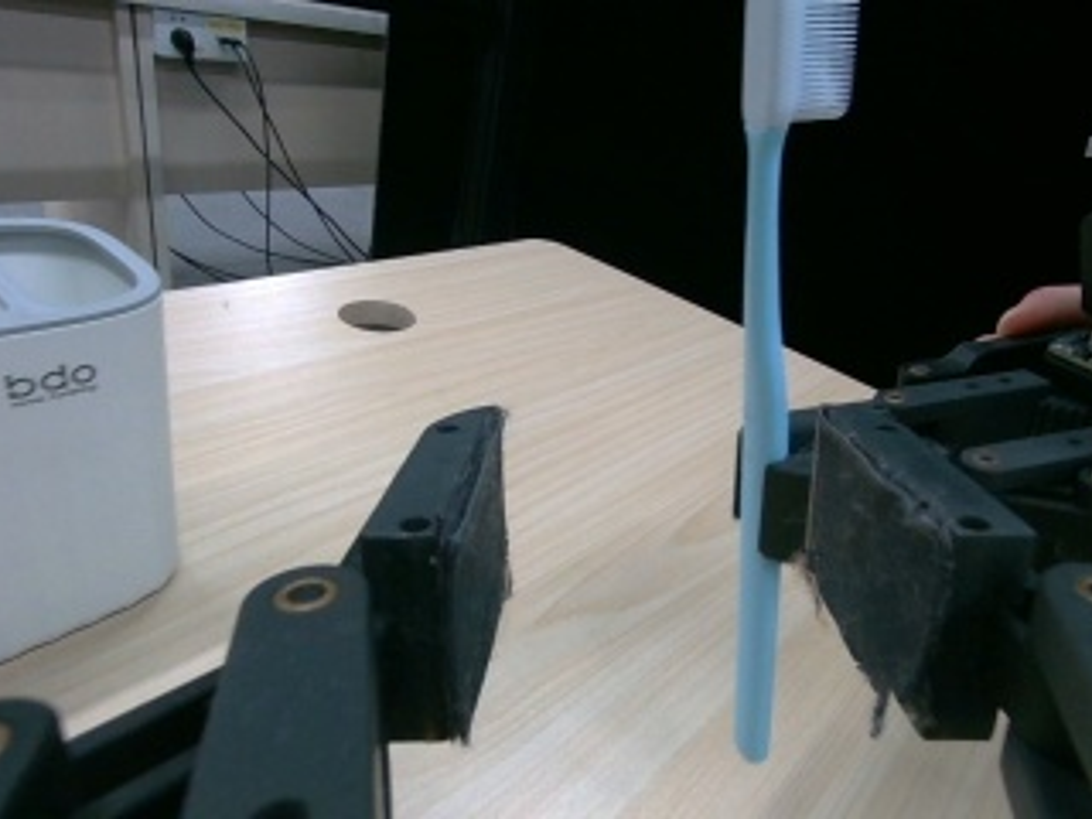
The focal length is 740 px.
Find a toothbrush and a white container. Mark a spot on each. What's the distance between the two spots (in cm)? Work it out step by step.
Toothbrush: pixel (800, 42), depth ≈ 12.9 cm
White container: pixel (25, 462), depth ≈ 19.7 cm
Offset in the image plane ≈ 20.5 cm
Depth offset = 19.7 - 12.9 = 6.8 cm
Total distance = √(offset in the image plane² + depth offset²) = √(20.5² + 6.8²) = 21.6 cm
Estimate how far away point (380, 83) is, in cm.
171.7
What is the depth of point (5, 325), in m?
0.179
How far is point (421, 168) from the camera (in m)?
1.449
